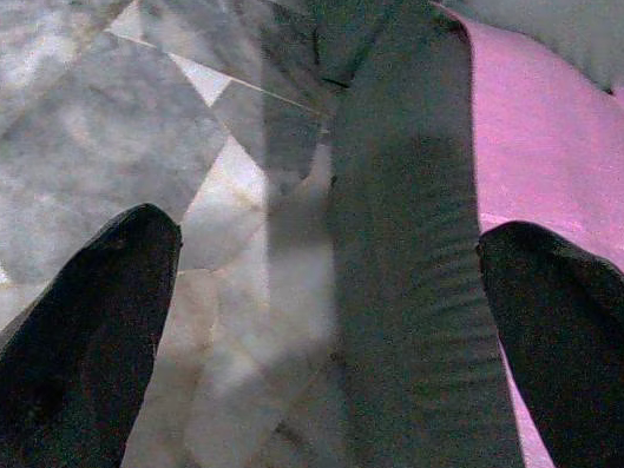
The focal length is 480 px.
What's the z-distance of point (235, 389) from the camera? Answer in a sentence.
Point (235, 389) lies at roughly 28.9 inches from the camera.
Does point (254, 60) lie farther from the camera than point (567, 333)?
Yes.
Check whether the distance from the camera to point (539, 8) exceeds 20 inches.
Yes.
how far away is point (194, 224) from the camera in this shot
Answer in a sentence.
By my estimate, point (194, 224) is 31.7 inches from the camera.
